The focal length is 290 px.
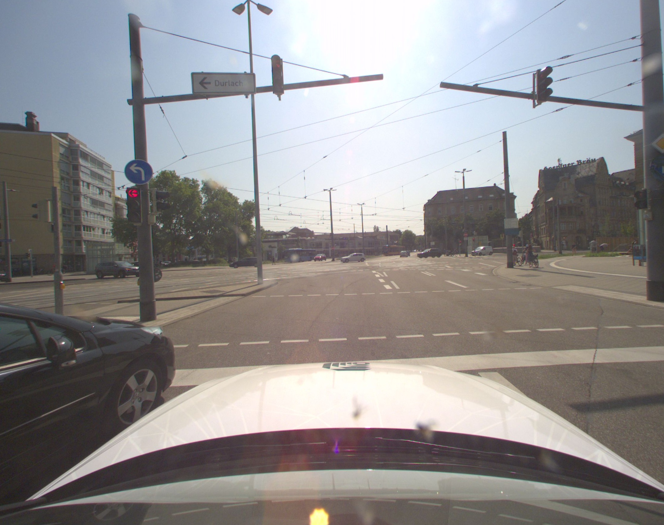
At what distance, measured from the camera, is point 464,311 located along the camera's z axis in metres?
7.28

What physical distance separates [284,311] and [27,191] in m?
63.4

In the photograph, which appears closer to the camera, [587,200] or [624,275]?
[624,275]

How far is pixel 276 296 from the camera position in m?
10.9

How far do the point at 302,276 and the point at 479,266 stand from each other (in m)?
15.6

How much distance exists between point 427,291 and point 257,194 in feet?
30.3

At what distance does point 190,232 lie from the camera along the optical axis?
65.3 metres

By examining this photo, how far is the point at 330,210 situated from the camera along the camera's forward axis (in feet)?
182

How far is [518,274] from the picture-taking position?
16.8m

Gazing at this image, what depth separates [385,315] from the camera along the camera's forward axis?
7010mm

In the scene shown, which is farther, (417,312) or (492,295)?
(492,295)

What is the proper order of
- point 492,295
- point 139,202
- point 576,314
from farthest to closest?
1. point 139,202
2. point 492,295
3. point 576,314

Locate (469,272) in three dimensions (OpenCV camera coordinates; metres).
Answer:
(9.27, 0.69, 19.17)

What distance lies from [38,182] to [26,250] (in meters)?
10.8

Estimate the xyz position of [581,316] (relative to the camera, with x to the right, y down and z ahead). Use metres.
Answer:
(5.65, 1.21, 6.39)

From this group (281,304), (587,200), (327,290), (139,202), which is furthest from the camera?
(587,200)

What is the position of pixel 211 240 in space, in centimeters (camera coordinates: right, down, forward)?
(-2721, -495, 6625)

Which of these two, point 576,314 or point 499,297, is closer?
point 576,314

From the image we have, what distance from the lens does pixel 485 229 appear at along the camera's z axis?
7512cm

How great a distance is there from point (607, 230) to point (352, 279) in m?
48.8

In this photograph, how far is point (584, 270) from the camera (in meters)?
15.7

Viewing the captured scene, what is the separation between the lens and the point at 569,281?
494 inches

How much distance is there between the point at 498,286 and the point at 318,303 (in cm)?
816
